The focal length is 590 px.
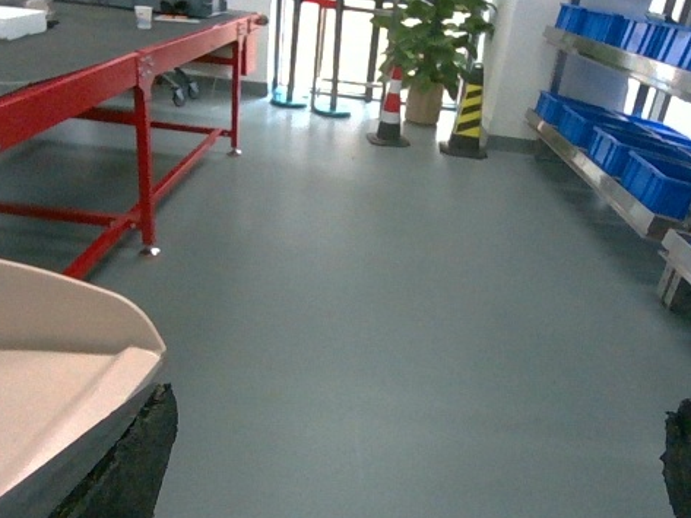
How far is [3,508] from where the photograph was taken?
0.227 ft

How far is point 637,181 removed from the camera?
2.563 meters

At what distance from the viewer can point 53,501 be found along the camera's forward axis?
0.071m

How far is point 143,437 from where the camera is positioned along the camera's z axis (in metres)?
0.086

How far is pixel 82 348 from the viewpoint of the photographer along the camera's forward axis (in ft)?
1.064

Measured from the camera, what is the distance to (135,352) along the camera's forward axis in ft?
1.045

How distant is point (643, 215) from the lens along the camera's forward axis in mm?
2424

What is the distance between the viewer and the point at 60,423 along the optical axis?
0.276 meters
